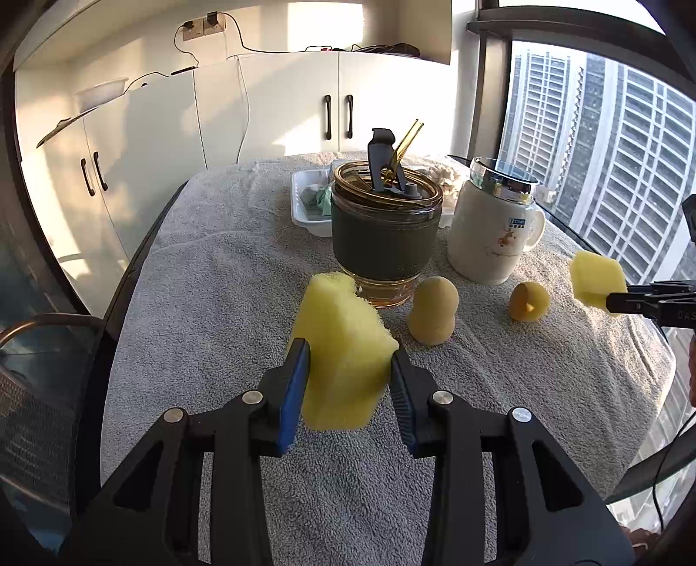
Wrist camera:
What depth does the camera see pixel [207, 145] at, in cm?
I'd estimate 58.7 cm.
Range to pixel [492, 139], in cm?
Depth: 70.8 cm.
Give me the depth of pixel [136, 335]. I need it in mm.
It's 201 mm away.
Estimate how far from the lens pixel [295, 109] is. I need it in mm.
Approximately 597 mm.
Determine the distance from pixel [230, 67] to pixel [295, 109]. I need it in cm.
About 21.7 cm apart.
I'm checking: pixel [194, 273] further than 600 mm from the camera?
no
